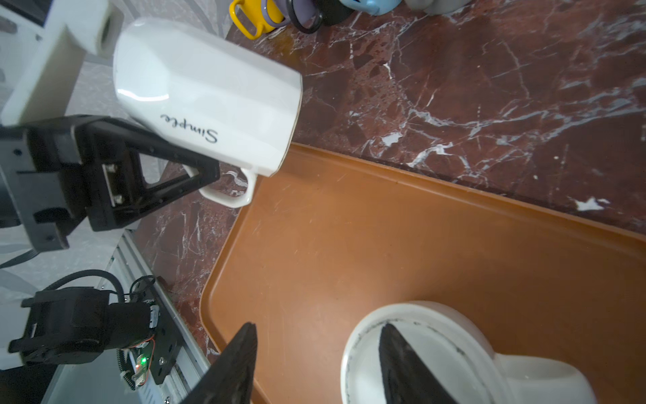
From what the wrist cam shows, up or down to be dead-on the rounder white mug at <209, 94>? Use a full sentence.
Per the wrist feed, pointing the jaws at the rounder white mug at <209, 94> needs a move up.
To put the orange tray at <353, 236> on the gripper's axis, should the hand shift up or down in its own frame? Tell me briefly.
Go down.
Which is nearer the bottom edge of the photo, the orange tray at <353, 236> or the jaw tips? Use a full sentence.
The jaw tips are closer to the bottom edge than the orange tray at <353, 236>.
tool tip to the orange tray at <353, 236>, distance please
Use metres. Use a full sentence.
Measured from the fingertips, the orange tray at <353, 236> is 0.154 m away.
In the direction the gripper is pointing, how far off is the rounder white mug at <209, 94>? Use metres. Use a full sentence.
In the pointing direction, the distance still to close between the jaws and the rounder white mug at <209, 94> is 0.095 m.
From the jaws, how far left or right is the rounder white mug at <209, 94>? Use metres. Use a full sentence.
Taken left-right from the claw, the rounder white mug at <209, 94> is located 0.064 m left.
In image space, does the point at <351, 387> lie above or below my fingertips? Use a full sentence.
The point at <351, 387> appears below the fingertips in the frame.
